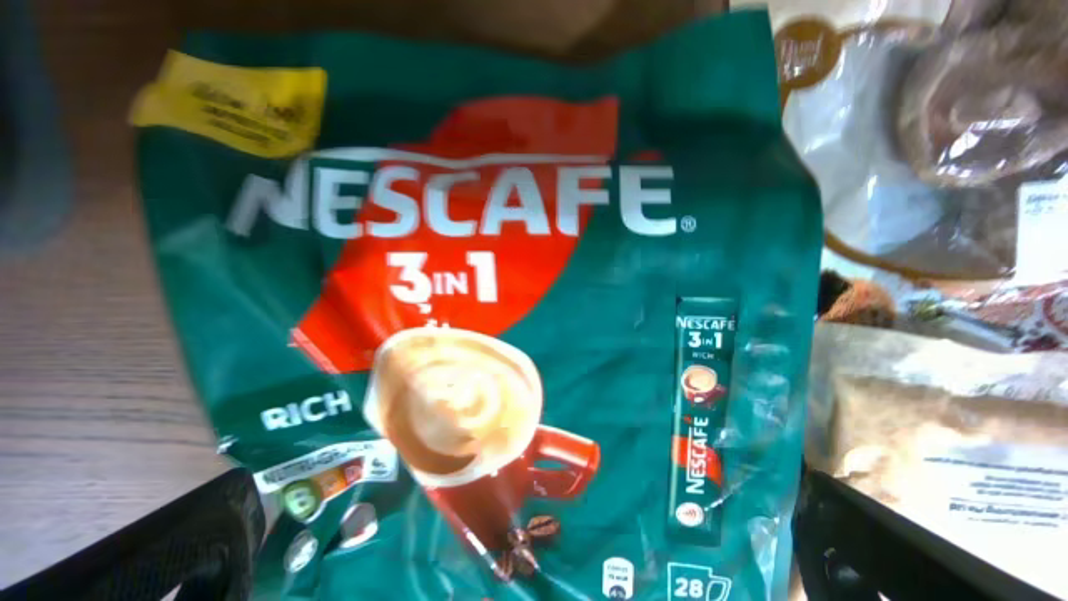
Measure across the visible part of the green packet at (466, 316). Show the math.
Actual span ≈ 17.8 cm
Opposite edges: (176, 328), (814, 303)
Span in the image = √((814 − 176)² + (328 − 303)²) = 638 px
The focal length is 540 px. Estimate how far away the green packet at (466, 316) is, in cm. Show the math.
Depth = focal length × actual span ÷ span in the image = 540 × 17.8 ÷ 638 = 15.1 cm
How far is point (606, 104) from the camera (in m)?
0.178
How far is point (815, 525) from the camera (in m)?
0.088
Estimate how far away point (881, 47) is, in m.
0.179
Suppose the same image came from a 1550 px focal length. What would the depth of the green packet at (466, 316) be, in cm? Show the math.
Depth = focal length × actual span ÷ span in the image = 1550 × 17.8 ÷ 638 = 43.2 cm
